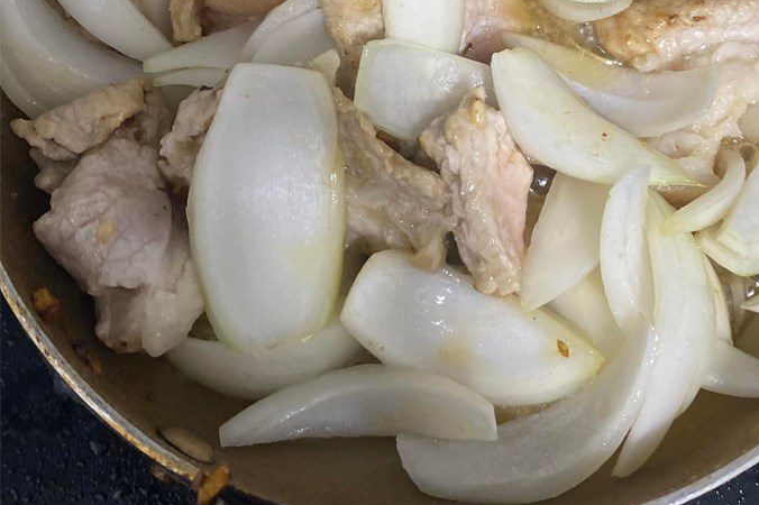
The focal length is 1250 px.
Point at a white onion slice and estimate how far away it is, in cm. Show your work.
Pixel: (268, 207)
Edge pixels: (262, 350), (275, 67)
Size in pixels = √((275 − 262)² + (350 − 67)²) = 283 px
Real size ≈ 6.9 cm
Distance from the camera = focal length × real size ÷ size in pixels = 1250 × 6.9 ÷ 283 = 30.5 cm
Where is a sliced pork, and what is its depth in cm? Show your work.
Pixel: (116, 214)
Edge pixels: (82, 98), (156, 354)
Size in pixels = √((156 − 82)² + (354 − 98)²) = 266 px
Real size ≈ 6.7 cm
Distance from the camera = focal length × real size ÷ size in pixels = 1250 × 6.7 ÷ 266 = 31.5 cm
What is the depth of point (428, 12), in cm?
32.9
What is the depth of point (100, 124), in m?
0.315
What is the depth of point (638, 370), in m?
0.301
